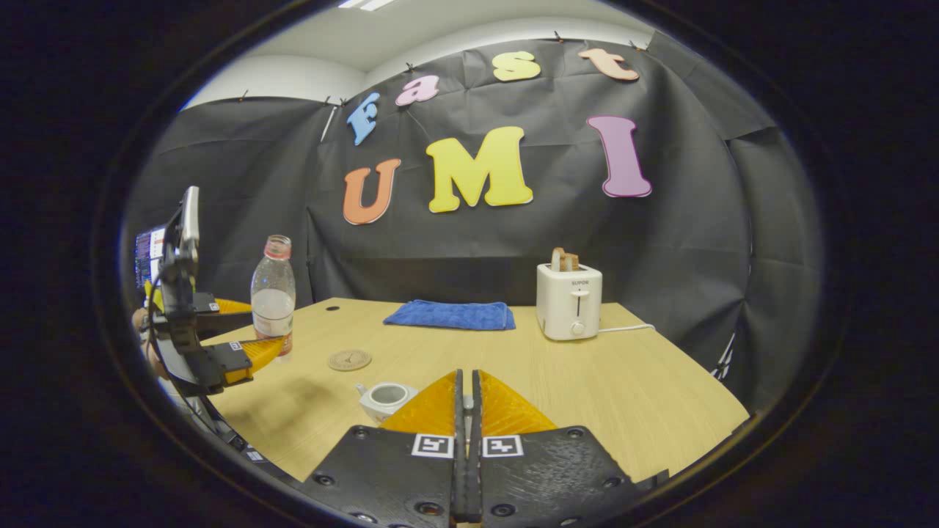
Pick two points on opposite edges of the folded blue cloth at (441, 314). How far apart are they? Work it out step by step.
True size ~ 34.7 cm
Opposite edges: (393, 313), (513, 317)
Apparent size = sqrt((513 - 393)**2 + (317 - 313)**2) = 120 px
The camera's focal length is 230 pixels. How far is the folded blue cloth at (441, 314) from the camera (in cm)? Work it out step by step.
Depth = focal length * true size / apparent size = 230 * 34.7 / 120 = 66.5 cm
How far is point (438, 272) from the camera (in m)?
0.785
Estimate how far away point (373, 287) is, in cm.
89.3
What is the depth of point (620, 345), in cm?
39.2
